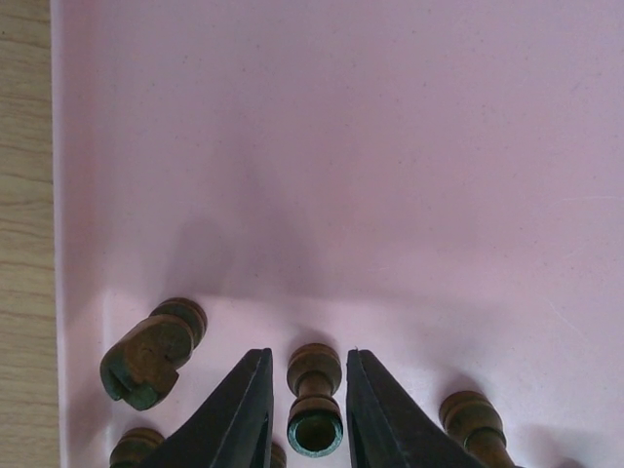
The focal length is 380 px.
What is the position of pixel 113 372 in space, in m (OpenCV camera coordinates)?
(-0.042, 0.029, 0.081)

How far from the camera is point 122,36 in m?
0.103

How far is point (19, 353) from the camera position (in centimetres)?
12.4

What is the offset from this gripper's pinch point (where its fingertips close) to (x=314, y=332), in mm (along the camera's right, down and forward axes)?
(1, -4, 23)

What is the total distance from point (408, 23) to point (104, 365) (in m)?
0.113

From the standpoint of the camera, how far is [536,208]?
4.33 inches

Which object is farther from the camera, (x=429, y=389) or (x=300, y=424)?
(x=429, y=389)

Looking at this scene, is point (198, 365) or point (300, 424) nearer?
point (300, 424)

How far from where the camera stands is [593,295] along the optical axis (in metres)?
0.114

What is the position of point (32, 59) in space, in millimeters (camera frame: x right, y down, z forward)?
(-79, -50, 107)

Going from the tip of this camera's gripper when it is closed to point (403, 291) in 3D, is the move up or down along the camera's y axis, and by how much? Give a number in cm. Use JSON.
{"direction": "up", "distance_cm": 1.8}

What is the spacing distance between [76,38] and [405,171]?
0.095 metres

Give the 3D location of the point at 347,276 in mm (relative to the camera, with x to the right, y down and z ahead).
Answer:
(12, 12, 115)

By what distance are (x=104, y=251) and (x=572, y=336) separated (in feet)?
0.477

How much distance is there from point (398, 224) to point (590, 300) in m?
0.064

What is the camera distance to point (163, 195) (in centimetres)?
11.1

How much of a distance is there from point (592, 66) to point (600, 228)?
0.045m

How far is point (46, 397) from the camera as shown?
0.127 m

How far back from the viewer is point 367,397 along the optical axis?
68 millimetres

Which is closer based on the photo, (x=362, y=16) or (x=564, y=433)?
(x=362, y=16)

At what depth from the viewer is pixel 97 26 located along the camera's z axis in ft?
0.334

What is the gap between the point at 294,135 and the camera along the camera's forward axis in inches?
4.24

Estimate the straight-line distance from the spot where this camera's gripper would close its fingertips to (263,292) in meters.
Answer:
0.031

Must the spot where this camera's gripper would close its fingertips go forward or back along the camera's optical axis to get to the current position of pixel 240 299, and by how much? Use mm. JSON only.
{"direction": "forward", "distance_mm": 21}
